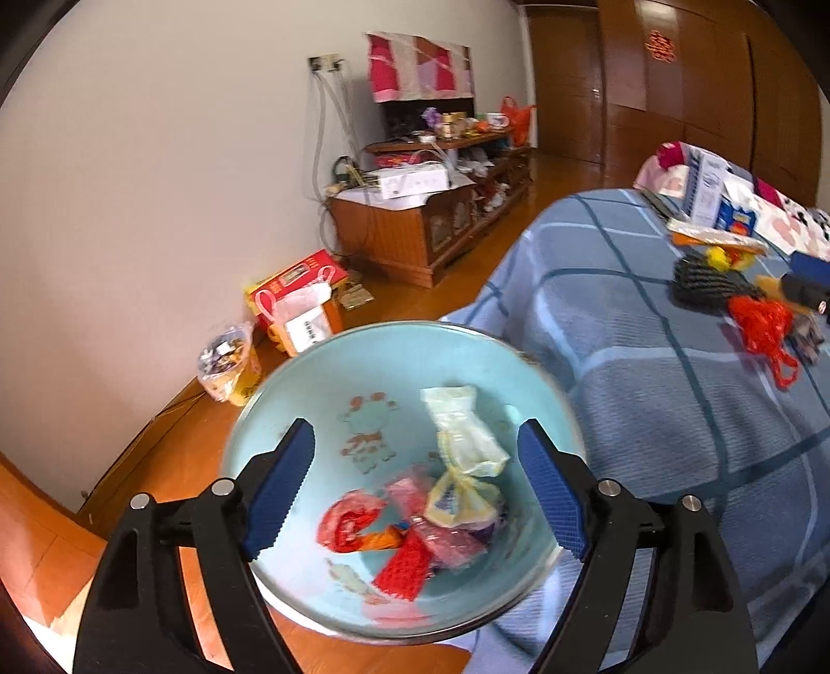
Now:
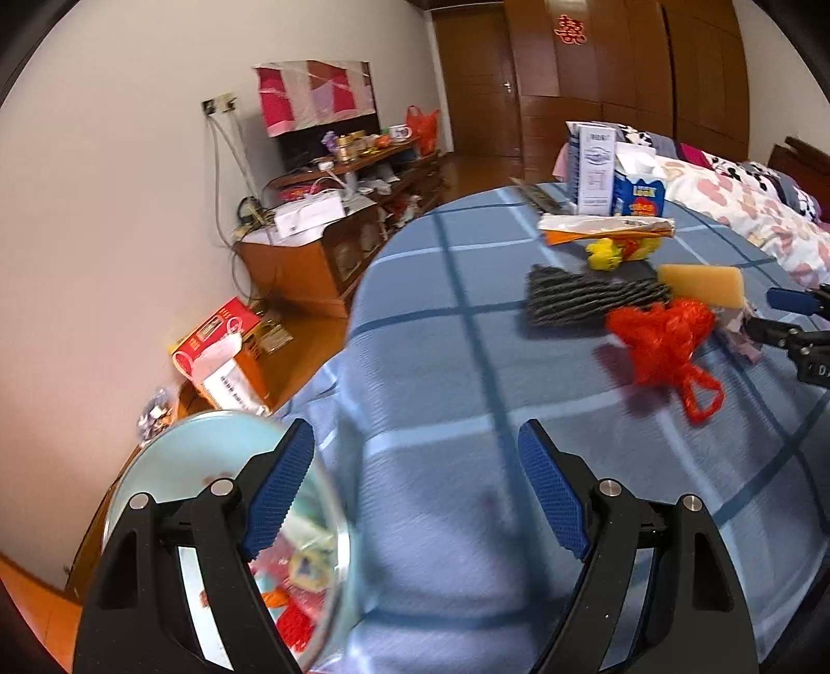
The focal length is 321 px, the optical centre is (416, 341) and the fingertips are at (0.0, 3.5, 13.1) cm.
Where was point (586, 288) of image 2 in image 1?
[716, 277]
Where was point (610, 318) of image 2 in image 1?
[732, 302]
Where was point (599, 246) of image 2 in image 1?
[715, 252]
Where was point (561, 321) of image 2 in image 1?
[698, 298]
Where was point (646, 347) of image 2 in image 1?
[759, 324]
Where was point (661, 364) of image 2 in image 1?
[766, 340]
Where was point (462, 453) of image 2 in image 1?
[663, 369]
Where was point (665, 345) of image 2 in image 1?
[770, 327]
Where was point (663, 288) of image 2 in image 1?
[761, 292]
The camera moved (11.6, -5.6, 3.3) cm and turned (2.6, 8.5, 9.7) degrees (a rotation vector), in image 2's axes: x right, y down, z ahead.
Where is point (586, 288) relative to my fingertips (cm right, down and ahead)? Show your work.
In image 1: (716, 277)
Lens distortion: too large to triangulate
Depth by eye ≈ 20.5 cm
Right of the camera ≈ 12.2 cm
Down from the camera ≈ -3.8 cm
From the fingertips = (right, down, depth) - fingertips = (12.2, -3.8, 20.5) - (0.0, 3.5, 13.1) = (12.2, -7.3, 7.4) cm
Would the fingertips close on that exact spot? no
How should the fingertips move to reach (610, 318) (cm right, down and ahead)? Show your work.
In image 1: (732, 302)
Lens distortion: too large to triangulate
Depth by eye ≈ 18.9 cm
Right of the camera ≈ 13.2 cm
Down from the camera ≈ -1.6 cm
From the fingertips = (right, down, depth) - fingertips = (13.2, -1.6, 18.9) - (0.0, 3.5, 13.1) = (13.2, -5.1, 5.8) cm
Would the fingertips close on that exact spot? no
